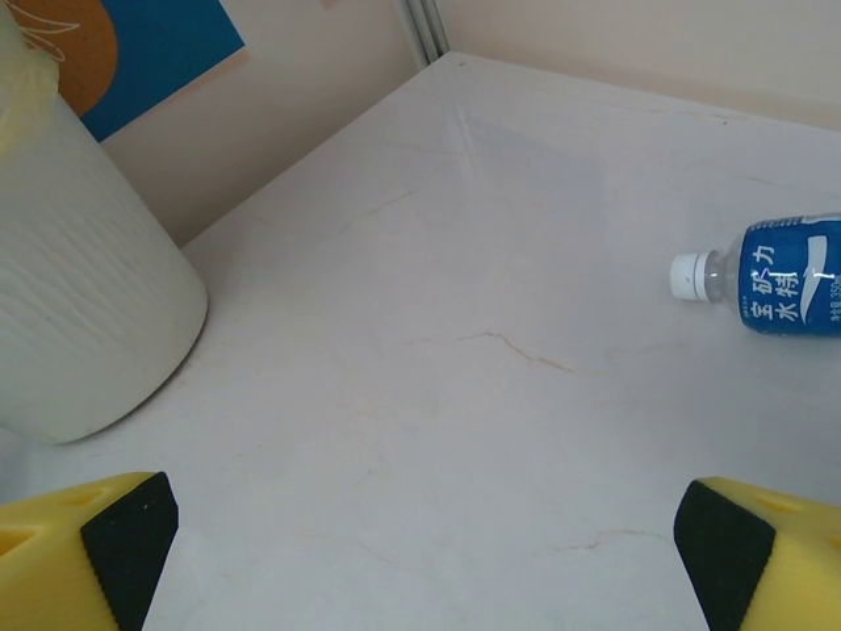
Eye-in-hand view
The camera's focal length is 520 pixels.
[request] How far must the arm move sideways so the gripper is aligned with the blue-labelled bottle at (778, 276), in mm? Use signs: + is right.
[reply] 186
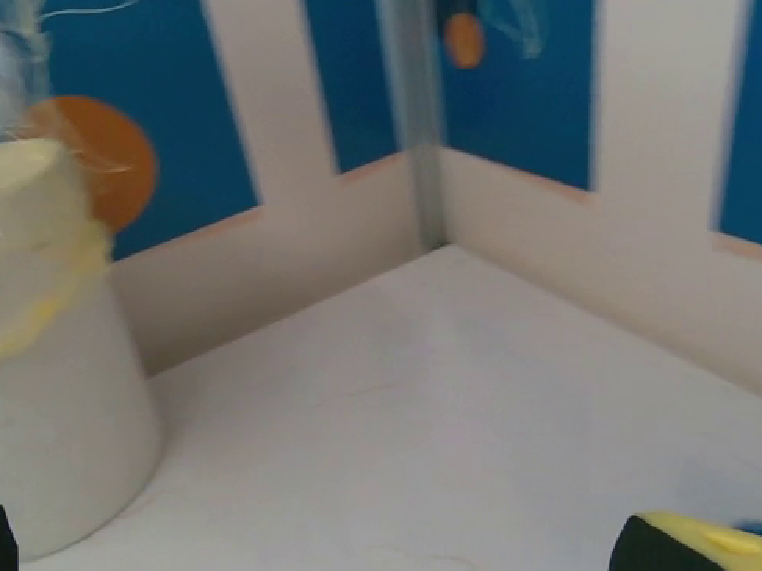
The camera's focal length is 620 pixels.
[request] How far must the arm move sideways so the gripper is aligned with the bin at (5, 398), in mm? Count right as positive.
[reply] -223
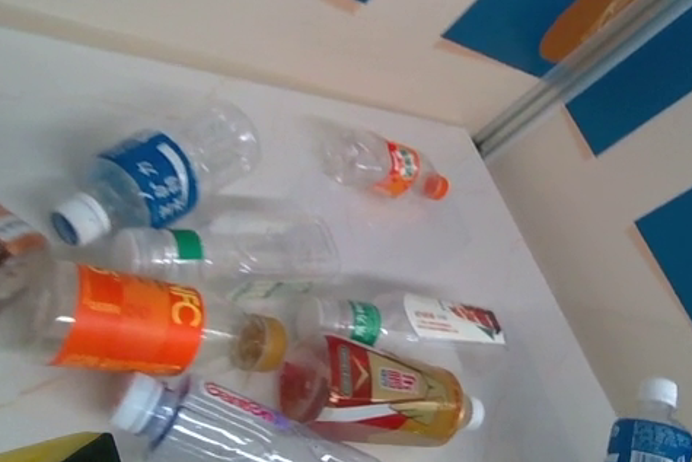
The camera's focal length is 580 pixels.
[request] How far must the arm move sideways so the gripper is aligned with the blue-capped bottle at (155, 175), in mm? Use signs: + is right.
[reply] -162
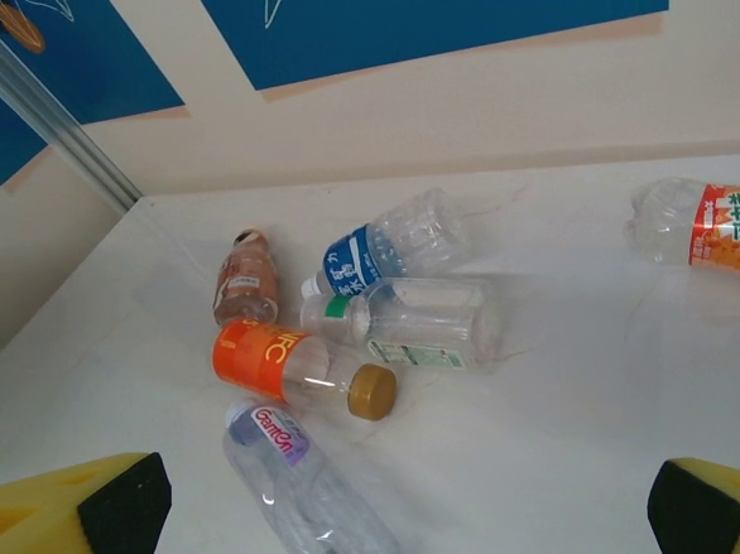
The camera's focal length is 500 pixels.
[request] How far must the arm move sideways so the gripper is aligned with the orange label at (734, 215), in mm? Positive means right.
[reply] 205
